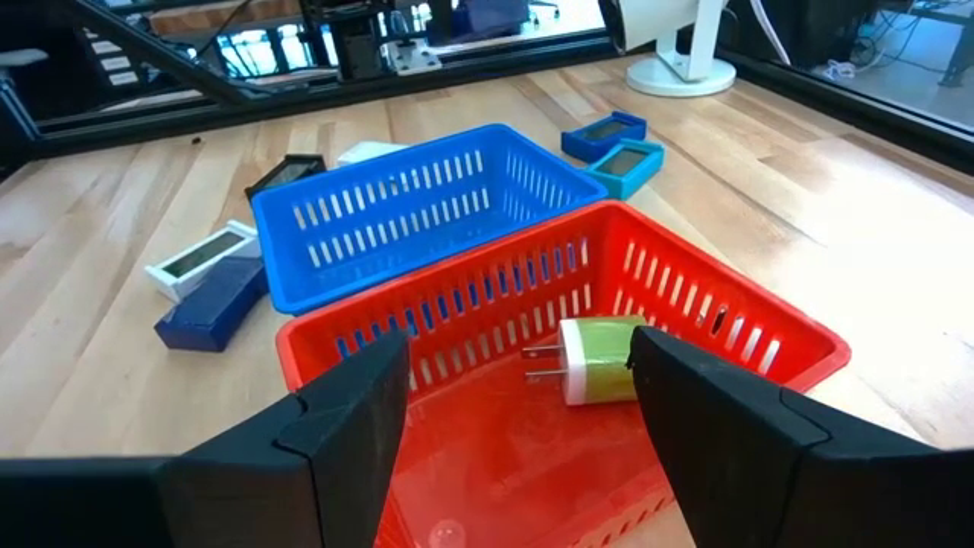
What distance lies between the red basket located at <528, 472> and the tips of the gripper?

Approx. 3.8 inches.

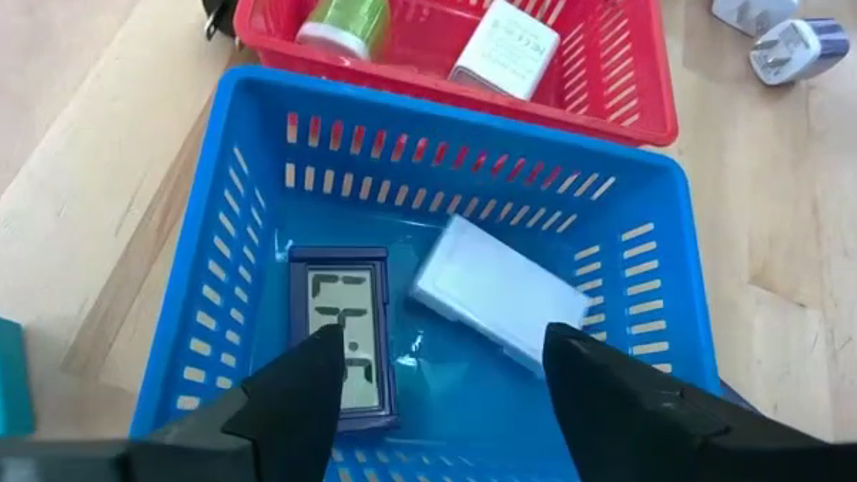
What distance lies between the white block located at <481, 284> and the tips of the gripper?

Approx. 2.4 inches.

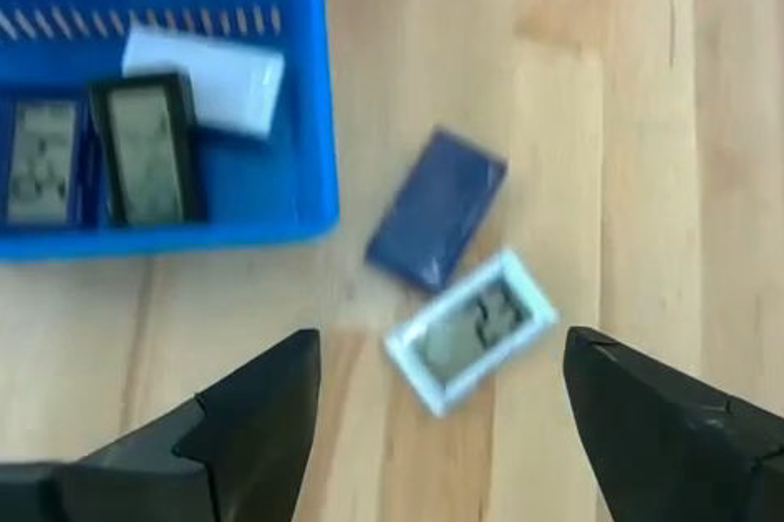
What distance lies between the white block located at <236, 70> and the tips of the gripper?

Approx. 6.3 inches.

